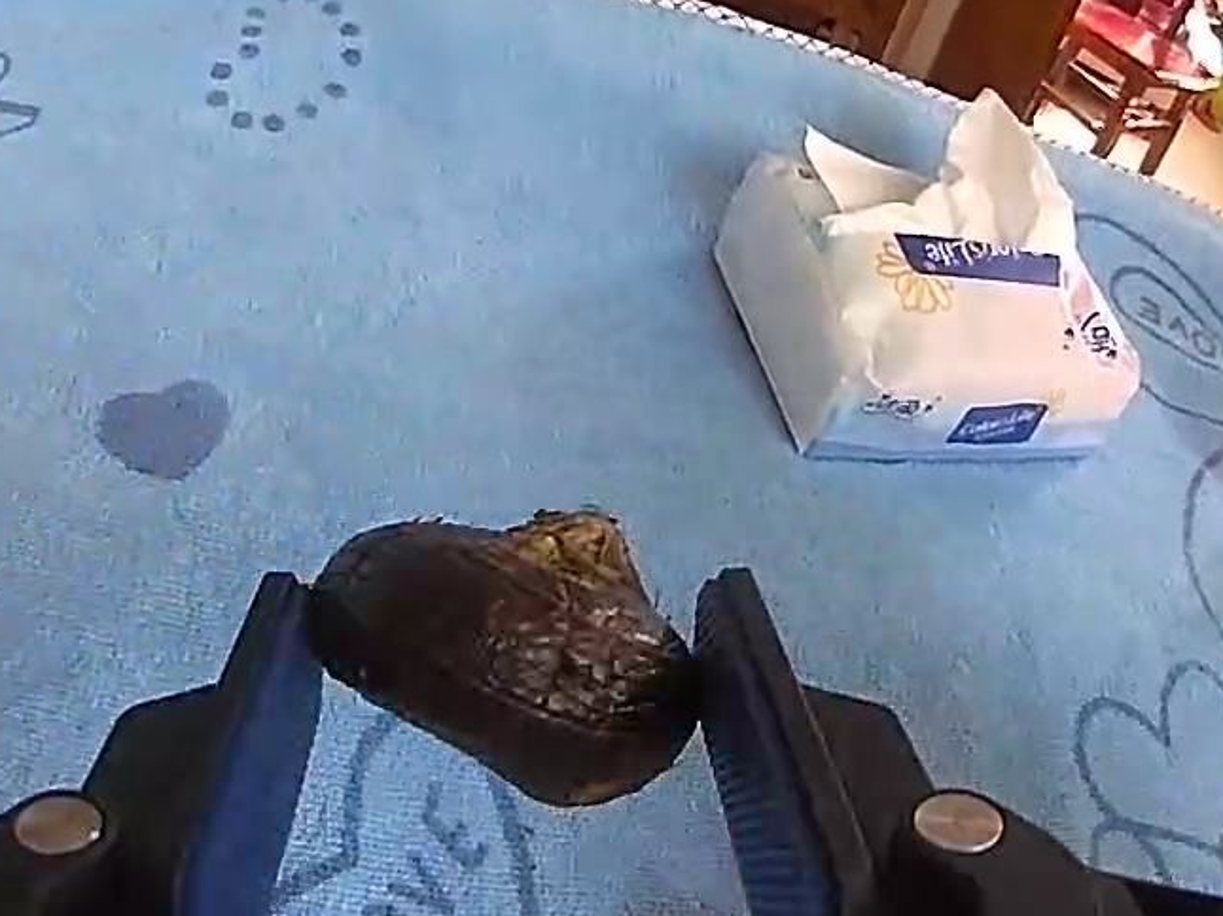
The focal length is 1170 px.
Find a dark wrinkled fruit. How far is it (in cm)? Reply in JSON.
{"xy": [523, 640], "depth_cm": 10.5}
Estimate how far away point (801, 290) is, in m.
0.33
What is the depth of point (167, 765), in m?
0.08
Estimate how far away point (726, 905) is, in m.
0.22
